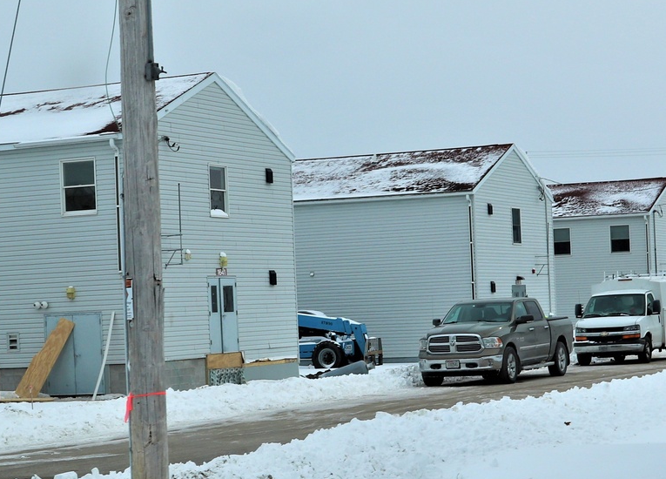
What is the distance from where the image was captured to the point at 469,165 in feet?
138

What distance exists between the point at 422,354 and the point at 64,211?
9.30 metres

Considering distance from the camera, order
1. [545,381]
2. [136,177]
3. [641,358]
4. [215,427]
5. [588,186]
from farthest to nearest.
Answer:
[588,186] → [641,358] → [545,381] → [215,427] → [136,177]

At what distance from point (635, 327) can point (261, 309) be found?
11.8 meters

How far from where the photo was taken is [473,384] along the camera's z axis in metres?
26.4

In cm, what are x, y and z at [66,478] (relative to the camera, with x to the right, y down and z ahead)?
(-253, 227, 1020)

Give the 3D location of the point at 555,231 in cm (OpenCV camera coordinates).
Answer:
(1143, -42, 5591)

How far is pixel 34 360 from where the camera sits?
973 inches

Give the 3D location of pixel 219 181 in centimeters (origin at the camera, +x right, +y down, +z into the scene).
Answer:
(-295, -151, 2818)

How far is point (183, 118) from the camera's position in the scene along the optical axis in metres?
26.8

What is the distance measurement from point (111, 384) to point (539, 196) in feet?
84.8

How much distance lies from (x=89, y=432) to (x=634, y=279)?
2176cm

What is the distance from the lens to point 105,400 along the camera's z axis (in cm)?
2303

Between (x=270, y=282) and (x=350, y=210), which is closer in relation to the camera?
(x=270, y=282)

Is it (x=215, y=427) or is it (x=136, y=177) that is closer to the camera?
(x=136, y=177)

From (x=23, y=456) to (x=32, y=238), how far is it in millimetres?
10894

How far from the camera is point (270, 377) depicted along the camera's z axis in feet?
94.6

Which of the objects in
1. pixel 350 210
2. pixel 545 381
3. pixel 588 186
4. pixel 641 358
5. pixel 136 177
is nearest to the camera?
pixel 136 177

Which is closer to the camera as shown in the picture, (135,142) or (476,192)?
(135,142)

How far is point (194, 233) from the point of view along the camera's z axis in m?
26.8

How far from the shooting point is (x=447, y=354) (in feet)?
85.4

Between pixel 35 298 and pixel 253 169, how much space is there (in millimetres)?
7119

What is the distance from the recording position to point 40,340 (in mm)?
25539
